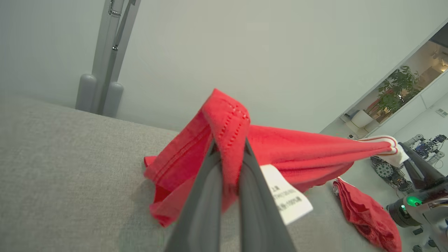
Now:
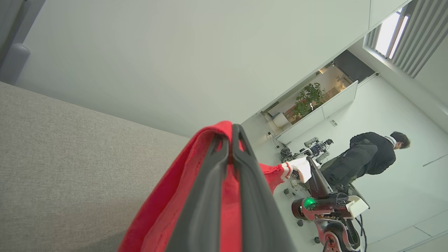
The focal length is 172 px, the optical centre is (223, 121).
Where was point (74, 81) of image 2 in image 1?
[157, 109]
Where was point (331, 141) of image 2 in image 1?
[444, 137]
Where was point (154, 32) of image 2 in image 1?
[222, 45]
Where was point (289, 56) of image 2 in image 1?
[380, 35]
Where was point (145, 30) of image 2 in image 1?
[214, 46]
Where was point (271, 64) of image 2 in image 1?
[357, 51]
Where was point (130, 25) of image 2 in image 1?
[200, 44]
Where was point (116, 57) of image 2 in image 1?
[190, 79]
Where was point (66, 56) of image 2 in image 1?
[149, 87]
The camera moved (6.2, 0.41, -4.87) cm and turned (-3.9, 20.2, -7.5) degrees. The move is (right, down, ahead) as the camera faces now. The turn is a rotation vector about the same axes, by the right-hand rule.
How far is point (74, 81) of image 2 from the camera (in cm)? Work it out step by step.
Same point in image 1: (157, 109)
Lens distortion: too large to triangulate
Depth by eye ≈ 48.6 cm
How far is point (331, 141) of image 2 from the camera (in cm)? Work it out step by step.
Same point in image 1: (444, 137)
Lens distortion: too large to triangulate
Depth by eye ≈ 278.9 cm
